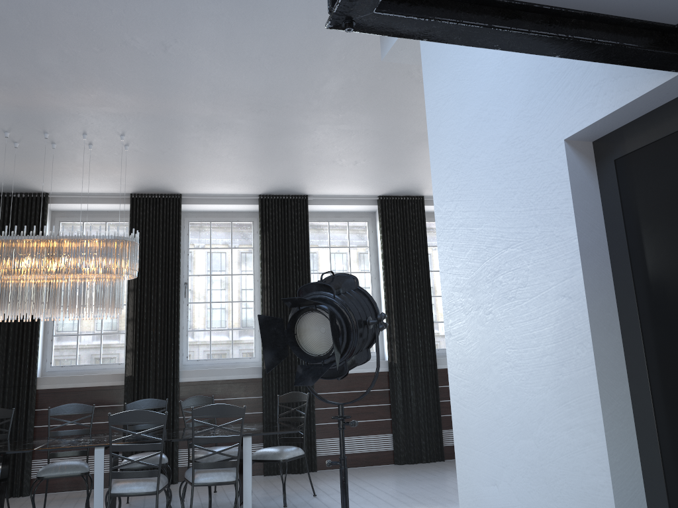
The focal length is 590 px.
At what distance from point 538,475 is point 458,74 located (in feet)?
5.50

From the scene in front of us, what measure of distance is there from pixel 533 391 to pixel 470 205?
2.70ft

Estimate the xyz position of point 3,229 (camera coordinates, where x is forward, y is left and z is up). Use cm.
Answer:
(671, 383, 1)

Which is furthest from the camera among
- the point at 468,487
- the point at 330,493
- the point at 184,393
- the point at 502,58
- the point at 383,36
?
the point at 184,393

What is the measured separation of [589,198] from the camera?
6.29ft

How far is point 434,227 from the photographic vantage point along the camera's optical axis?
26.7ft

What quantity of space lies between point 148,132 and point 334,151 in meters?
1.80

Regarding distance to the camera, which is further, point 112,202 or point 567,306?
point 112,202

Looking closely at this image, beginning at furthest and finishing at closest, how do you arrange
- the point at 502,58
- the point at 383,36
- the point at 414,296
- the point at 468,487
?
the point at 414,296
the point at 383,36
the point at 468,487
the point at 502,58

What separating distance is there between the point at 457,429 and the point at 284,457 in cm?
308

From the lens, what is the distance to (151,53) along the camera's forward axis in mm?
3959

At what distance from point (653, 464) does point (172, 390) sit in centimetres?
578

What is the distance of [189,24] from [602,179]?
272cm

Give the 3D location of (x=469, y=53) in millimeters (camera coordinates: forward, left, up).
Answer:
(2553, -569, 772)

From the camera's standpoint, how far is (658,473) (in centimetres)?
169

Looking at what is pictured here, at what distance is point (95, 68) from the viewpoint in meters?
4.11

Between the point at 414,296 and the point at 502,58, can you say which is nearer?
the point at 502,58

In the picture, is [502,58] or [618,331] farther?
[502,58]

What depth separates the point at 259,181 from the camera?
6.80 meters

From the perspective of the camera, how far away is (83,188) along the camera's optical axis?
674 centimetres

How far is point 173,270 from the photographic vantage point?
22.7ft

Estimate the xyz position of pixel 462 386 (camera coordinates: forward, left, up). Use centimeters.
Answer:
(255, -54, -68)

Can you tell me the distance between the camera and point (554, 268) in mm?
1974
